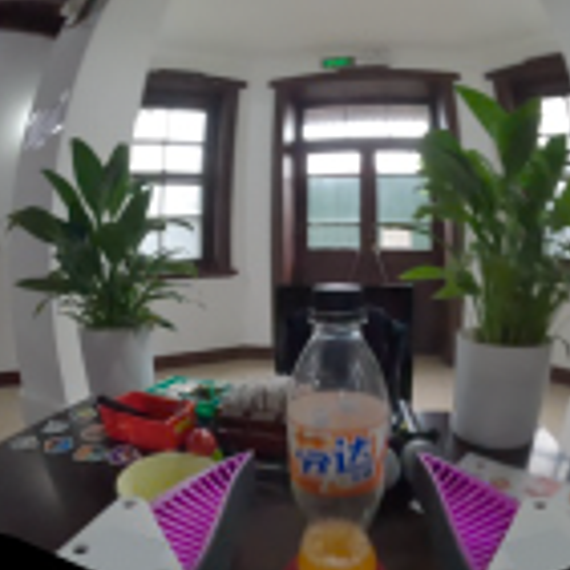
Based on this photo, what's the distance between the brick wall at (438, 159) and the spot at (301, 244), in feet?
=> No brick wall in this image.
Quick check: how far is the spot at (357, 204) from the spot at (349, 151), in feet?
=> ~2.1 feet.
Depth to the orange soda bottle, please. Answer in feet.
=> ~0.5 feet.
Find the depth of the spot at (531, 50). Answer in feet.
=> ~7.9 feet.
